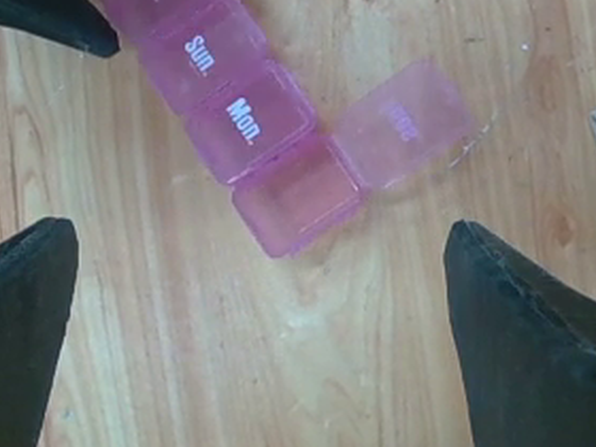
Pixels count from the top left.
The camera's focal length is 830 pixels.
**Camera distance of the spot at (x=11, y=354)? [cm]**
The camera is 12.0 cm from the spot at (x=11, y=354).

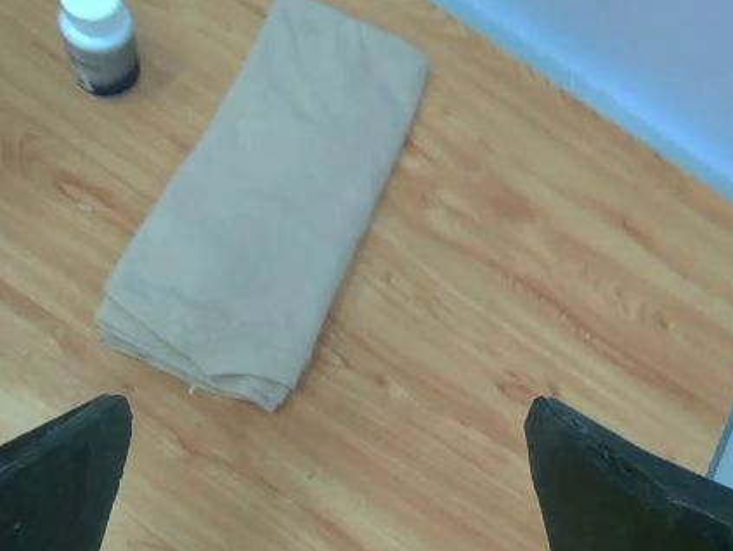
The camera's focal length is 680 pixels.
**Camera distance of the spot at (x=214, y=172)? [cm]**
The camera is 51.4 cm from the spot at (x=214, y=172).

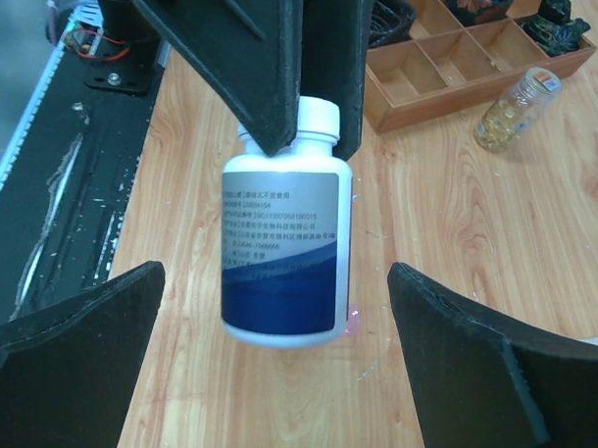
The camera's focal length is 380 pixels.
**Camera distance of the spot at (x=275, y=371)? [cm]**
The camera is 32.3 cm from the spot at (x=275, y=371).

